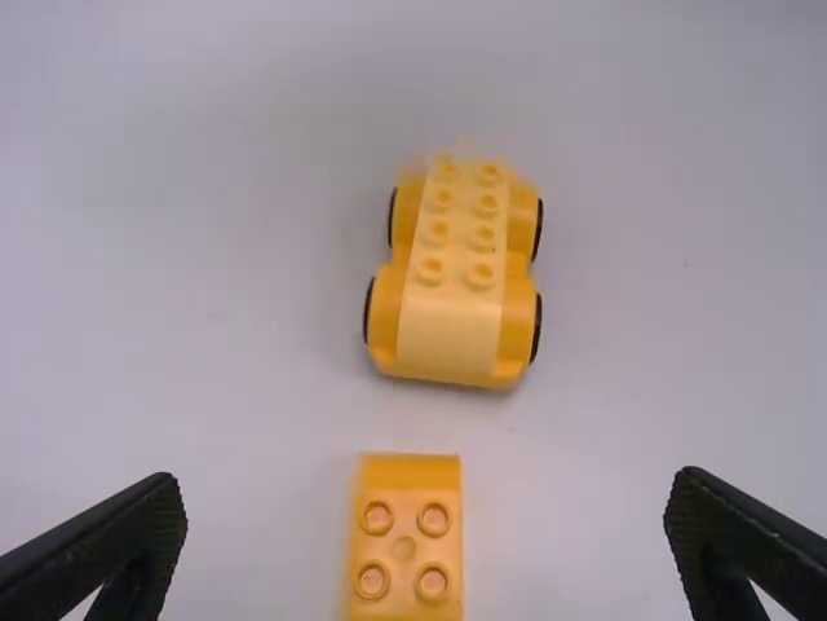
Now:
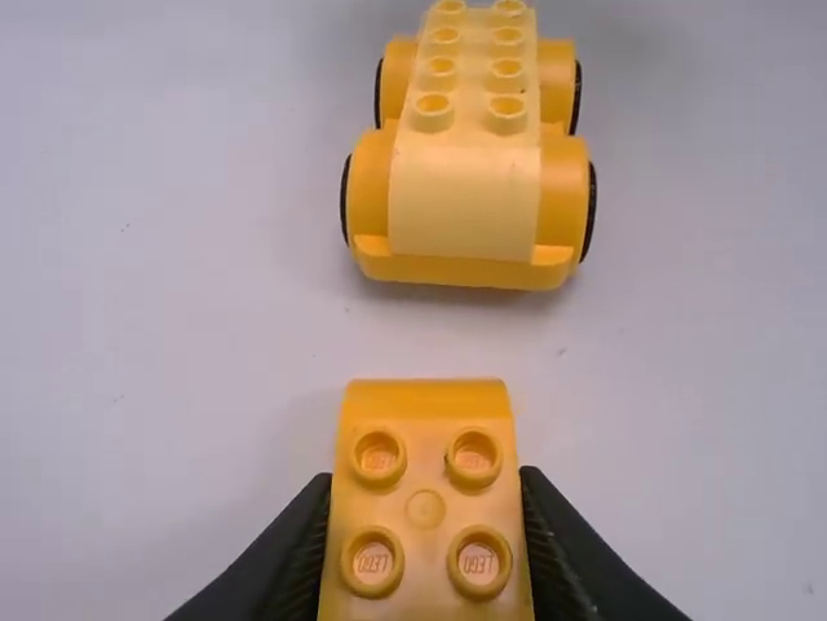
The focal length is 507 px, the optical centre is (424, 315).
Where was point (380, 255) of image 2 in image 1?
[389, 362]
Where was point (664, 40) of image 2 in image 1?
[621, 154]
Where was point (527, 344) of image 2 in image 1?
[489, 424]
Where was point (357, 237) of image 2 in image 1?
[375, 348]
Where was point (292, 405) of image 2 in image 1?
[326, 463]
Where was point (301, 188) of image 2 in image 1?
[329, 283]
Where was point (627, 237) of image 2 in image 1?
[568, 340]
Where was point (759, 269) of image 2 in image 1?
[658, 371]
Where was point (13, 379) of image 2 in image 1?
[129, 434]
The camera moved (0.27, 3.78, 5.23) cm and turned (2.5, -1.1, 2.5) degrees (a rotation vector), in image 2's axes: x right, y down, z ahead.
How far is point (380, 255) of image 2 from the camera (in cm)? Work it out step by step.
Match in image 1: (389, 362)
Lens distortion: small
Corrected for the turn = (389, 362) rotated by (-2.5, 1.1, -2.5) degrees = (401, 386)
Shift in y = 386 − 255 = 131 px
Pixels from centre = 386 − 315 = 71 px
Depth = (focal length × move down − pixels from centre × move ahead) ÷ shift = (507 × 3.78 − 71 × 5.23) ÷ 131 = (1916.46 − 371.33) ÷ 131 = 1545.13 ÷ 131 = 11.8 cm
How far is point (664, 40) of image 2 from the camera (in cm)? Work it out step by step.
Match in image 1: (621, 154)
Lens distortion: small
Corrected for the turn = (621, 154) rotated by (-2.5, 1.1, -2.5) degrees = (623, 168)
Shift in y = 168 − 40 = 128 px
Pixels from centre = 168 − 315 = -147 px
Depth = (focal length × move down − pixels from centre × move ahead) ÷ shift = (507 × 3.78 − (-147) × 5.23) ÷ 128 = (1916.46 − (-768.81)) ÷ 128 = 2685.27 ÷ 128 = 21.0 cm
